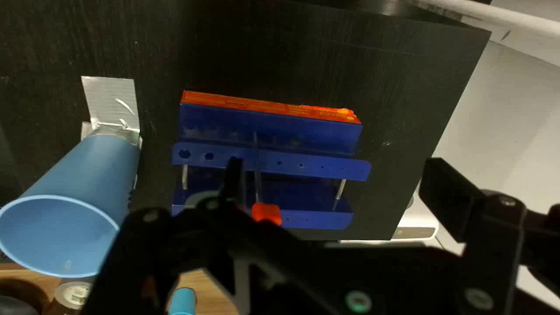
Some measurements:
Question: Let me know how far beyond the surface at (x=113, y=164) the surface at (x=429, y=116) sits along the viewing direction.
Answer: ~9 cm

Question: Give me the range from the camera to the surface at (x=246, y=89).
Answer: ~34 cm

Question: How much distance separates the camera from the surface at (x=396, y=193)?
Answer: ~44 cm

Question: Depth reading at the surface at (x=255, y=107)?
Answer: ~33 cm

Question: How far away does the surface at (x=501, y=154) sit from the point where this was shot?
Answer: ~111 cm

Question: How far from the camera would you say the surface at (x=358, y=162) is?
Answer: ~33 cm

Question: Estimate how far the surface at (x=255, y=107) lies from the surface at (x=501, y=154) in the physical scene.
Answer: ~111 cm

